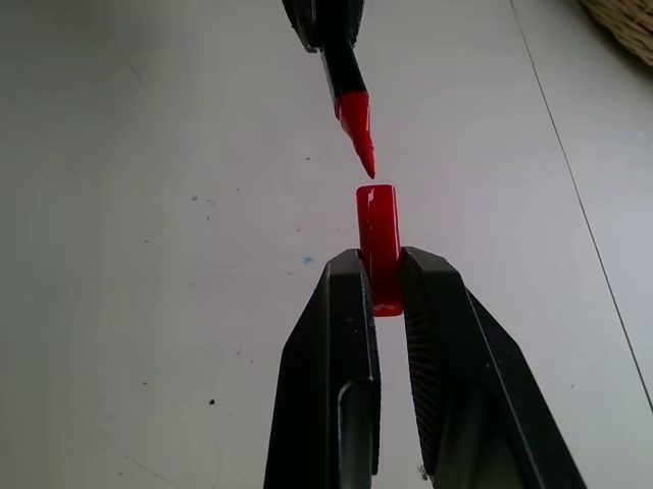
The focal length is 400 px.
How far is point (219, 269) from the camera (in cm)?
20.4
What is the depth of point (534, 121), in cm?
30.2
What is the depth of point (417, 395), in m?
0.08
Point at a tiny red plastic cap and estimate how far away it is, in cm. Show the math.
Position in the image: (374, 199)
Endpoints: (375, 186), (385, 316)
Apparent size = √((385 - 375)² + (316 - 186)²) = 130 px
Real size ≈ 3.3 cm
Distance = focal length × real size / apparent size = 400 × 3.3 / 130 = 10.2 cm
